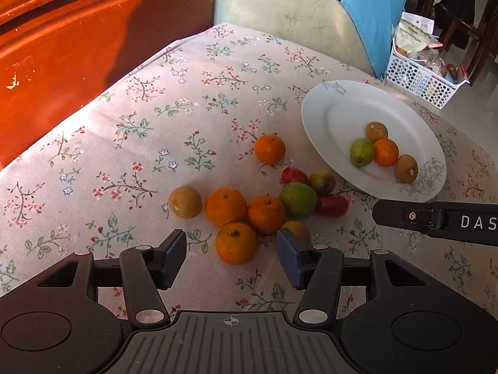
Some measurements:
**For a robot that picked up the flowered cloth at (185,119), which way would it carry it to reach the white plate at (338,109), left or right in the frame?**
right

**Direction check: does moving the red fruit at (330,205) to the brown round fruit at (407,168) mean going left or right in the image?**
right

**Vertically in the image, from the white plate at (338,109) to the brown round fruit at (407,168): up or down?**
down

**Which way does the white plate at (338,109) need to move relative to the camera to reach the red fruit at (330,205), farther or closer?**
closer

**Is the red fruit at (330,205) too wide for the fingers, given they open to 0.9 centimetres?**
yes

**Tell me whether the flowered cloth at (185,119) needs to go down or up in the image to reach the red fruit at (330,205).**
down

